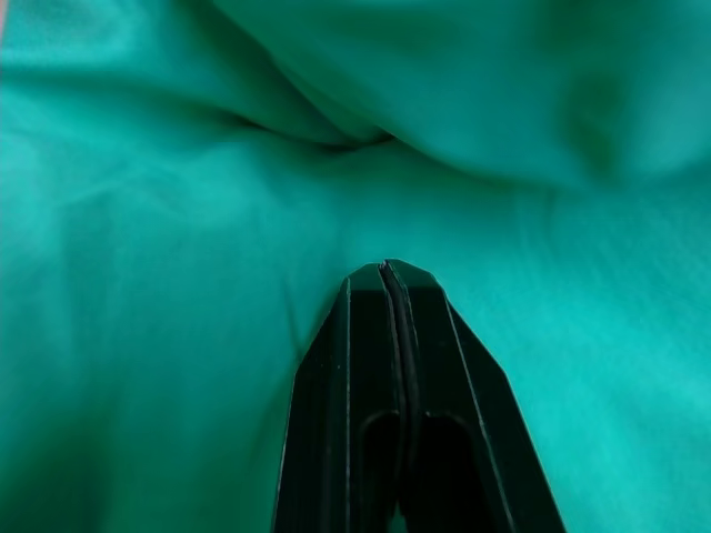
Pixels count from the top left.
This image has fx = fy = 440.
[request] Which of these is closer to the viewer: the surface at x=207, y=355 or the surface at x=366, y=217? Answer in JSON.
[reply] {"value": "surface at x=207, y=355"}
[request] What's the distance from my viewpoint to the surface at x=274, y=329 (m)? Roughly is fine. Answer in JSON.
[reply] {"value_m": 0.09}
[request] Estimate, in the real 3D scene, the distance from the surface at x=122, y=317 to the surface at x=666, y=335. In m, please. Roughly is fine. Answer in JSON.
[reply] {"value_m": 0.11}
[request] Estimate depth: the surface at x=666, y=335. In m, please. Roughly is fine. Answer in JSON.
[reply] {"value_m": 0.09}
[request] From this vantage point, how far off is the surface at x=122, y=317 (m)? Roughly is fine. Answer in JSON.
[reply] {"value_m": 0.08}
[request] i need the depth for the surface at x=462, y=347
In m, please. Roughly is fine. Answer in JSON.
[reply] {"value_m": 0.07}
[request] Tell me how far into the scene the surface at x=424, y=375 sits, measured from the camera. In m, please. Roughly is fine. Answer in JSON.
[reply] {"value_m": 0.06}
